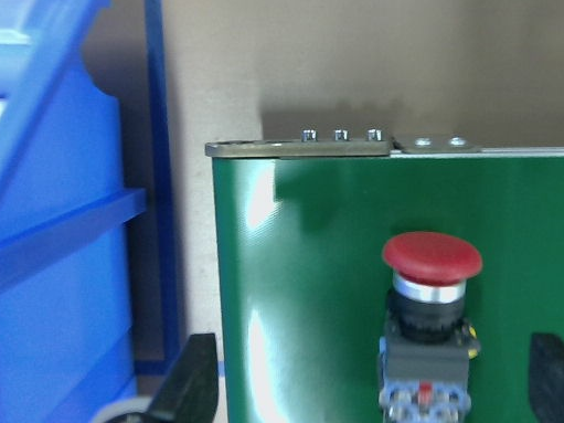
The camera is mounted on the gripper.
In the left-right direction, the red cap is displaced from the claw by 2.5 cm right.
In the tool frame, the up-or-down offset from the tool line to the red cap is 1.0 cm up.
